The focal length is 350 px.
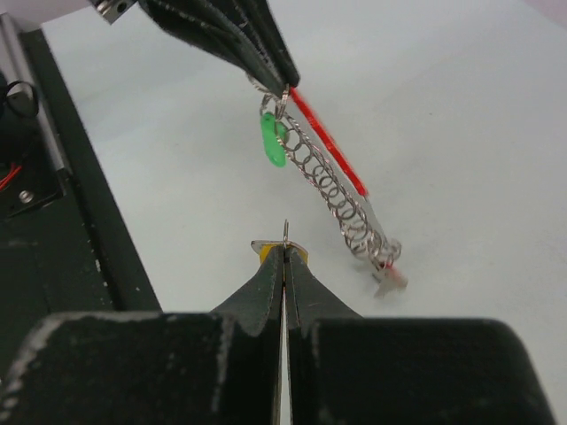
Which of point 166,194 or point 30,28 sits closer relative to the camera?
point 166,194

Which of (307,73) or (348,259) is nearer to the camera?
(348,259)

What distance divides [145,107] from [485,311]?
49.0 cm

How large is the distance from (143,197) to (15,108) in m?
0.22

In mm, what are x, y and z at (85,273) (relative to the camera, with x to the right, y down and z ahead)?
(-218, 69, 373)

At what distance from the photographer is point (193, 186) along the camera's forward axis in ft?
1.38

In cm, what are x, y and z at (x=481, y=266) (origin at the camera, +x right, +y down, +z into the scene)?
(21.0, 6.0, 36.1)

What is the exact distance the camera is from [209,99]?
1.587 ft

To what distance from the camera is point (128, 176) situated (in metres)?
0.43

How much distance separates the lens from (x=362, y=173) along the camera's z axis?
419 mm

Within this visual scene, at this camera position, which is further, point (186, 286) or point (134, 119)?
point (134, 119)

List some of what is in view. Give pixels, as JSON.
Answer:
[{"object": "red band", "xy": [326, 140]}, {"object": "green key", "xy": [271, 143]}, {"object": "keyring", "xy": [330, 184]}]

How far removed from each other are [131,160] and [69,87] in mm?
184

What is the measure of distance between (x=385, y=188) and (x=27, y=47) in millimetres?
609

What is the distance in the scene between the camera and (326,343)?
0.107ft

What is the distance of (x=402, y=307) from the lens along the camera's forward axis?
34.6 centimetres

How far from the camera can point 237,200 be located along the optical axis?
16.10 inches

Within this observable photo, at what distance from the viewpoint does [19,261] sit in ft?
1.24
